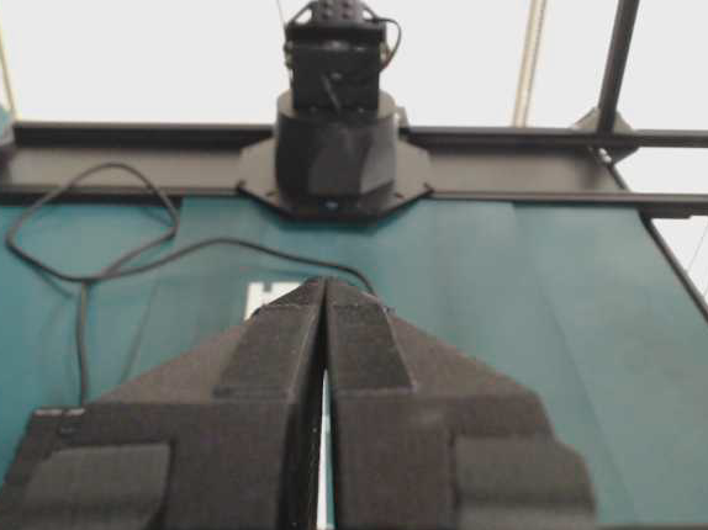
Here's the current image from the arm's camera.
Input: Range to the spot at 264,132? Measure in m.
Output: 0.930 m.
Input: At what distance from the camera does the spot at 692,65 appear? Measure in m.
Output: 1.371 m.
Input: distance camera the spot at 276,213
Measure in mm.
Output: 776 mm.
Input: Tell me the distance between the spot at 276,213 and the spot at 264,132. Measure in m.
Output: 0.189 m.
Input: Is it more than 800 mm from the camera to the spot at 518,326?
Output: Nope.
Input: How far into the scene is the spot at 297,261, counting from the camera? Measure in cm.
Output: 70.1 cm.
